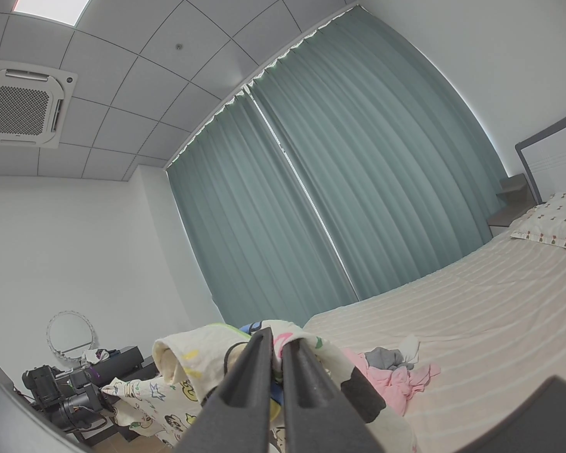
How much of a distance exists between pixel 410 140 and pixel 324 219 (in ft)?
3.237

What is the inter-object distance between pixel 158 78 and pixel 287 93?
1.288 meters

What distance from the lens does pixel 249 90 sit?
6.577ft

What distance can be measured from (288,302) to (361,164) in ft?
4.802

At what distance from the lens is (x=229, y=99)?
2100mm

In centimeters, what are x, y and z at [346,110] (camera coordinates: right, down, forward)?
(57.2, -102.8, 159.4)

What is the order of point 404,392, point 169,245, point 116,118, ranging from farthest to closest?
point 169,245 → point 116,118 → point 404,392

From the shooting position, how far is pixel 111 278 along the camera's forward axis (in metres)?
1.767

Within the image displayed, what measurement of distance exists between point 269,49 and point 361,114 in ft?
4.061

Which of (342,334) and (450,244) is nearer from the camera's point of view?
(342,334)

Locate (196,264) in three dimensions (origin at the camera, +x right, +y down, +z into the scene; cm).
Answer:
(-112.1, 50.0, 245.1)

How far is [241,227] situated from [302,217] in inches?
27.93

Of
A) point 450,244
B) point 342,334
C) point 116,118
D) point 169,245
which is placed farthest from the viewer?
point 169,245

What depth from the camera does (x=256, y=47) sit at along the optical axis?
161.1 centimetres

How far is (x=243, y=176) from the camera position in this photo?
2.092 meters

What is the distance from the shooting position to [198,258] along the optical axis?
8.076 feet

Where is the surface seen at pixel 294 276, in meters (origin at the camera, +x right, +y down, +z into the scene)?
(0.110, 0.485, 1.914)

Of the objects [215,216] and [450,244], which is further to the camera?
[215,216]

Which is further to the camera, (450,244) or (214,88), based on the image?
(214,88)

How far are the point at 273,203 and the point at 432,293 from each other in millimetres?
1503

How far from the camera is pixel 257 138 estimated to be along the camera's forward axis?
1.984 m

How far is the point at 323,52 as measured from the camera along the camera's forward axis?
1.616 metres

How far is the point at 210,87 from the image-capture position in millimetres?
1842
